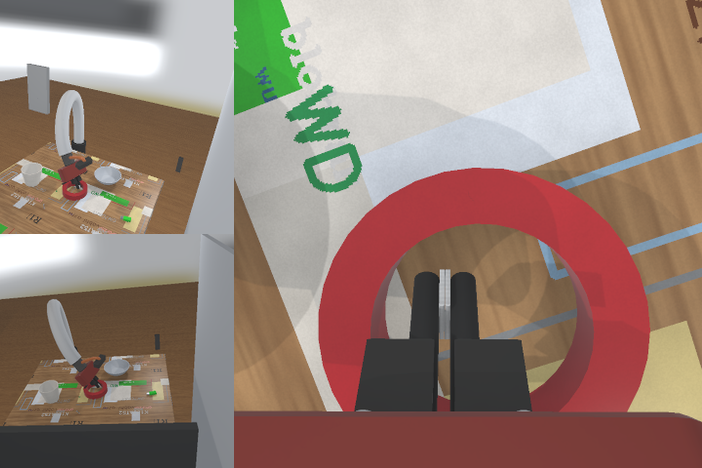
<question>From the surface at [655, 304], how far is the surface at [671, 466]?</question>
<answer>0.096 meters</answer>
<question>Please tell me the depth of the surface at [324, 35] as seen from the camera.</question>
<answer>0.159 meters</answer>
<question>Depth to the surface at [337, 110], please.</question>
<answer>0.161 meters</answer>
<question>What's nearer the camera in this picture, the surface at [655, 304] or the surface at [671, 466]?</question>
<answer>the surface at [671, 466]</answer>
